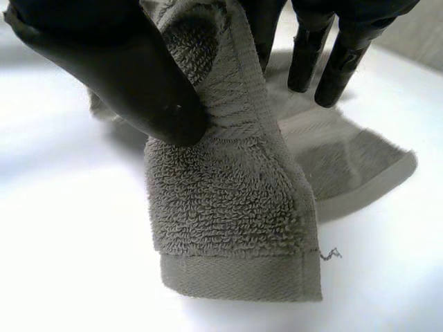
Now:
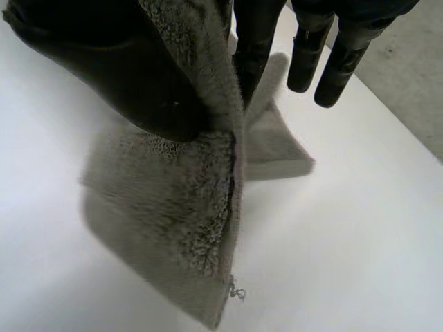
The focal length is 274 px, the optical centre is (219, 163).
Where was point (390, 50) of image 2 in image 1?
out of view
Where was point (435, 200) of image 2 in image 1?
out of view
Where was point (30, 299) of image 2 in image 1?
out of view
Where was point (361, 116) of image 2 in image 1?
out of view
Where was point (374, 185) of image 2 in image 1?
out of view
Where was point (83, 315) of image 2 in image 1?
out of view
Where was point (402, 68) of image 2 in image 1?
out of view
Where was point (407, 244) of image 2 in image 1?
out of view
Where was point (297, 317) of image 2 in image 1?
out of view
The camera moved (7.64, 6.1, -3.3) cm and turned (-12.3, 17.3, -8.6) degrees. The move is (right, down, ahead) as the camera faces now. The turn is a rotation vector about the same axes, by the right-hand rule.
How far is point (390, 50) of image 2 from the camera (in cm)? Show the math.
In image 1: out of view, so can't triangulate
Depth by eye: about 55.9 cm
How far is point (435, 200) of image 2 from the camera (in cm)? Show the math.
In image 1: out of view, so can't triangulate
Depth by eye: about 48.4 cm
